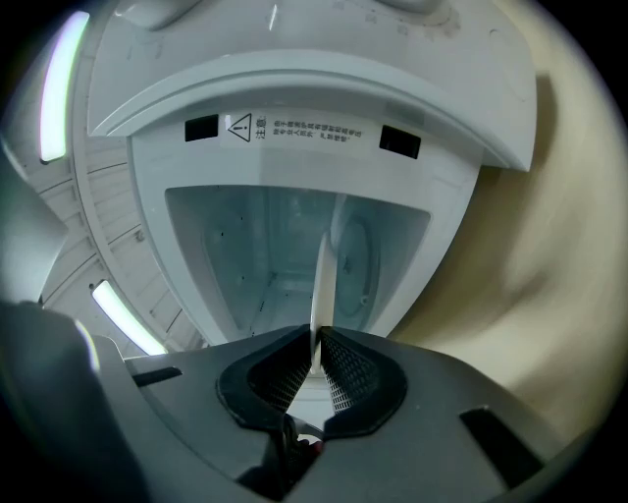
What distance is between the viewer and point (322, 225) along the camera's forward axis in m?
0.349

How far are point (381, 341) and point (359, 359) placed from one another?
2.2 centimetres

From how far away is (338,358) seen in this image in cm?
8.2

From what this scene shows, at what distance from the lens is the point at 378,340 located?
0.078m

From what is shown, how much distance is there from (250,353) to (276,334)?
0.087 feet

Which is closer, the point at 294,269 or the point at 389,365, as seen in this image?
the point at 389,365

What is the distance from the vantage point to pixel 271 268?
38.6 cm

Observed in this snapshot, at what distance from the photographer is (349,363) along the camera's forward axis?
0.232 feet

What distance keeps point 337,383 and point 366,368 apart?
44mm

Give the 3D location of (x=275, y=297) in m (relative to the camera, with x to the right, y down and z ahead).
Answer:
(-0.099, 0.113, 0.352)

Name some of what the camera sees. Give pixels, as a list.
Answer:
- plate (321,286)
- warning label (293,131)

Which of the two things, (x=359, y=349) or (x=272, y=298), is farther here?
(x=272, y=298)

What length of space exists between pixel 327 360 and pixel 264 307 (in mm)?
267

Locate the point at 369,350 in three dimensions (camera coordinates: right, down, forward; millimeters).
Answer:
(28, 52, 67)

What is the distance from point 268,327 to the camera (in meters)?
0.286

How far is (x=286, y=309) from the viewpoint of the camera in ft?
1.082

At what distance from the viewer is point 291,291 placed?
1.218ft
